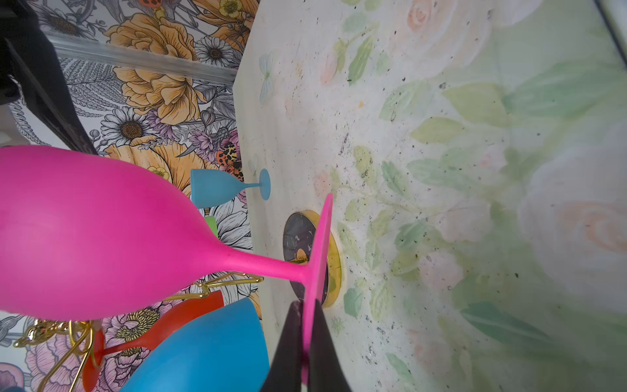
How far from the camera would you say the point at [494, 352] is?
approximately 169 millimeters

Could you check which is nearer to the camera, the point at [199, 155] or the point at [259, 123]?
the point at [259, 123]

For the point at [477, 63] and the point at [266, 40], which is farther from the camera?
the point at [266, 40]

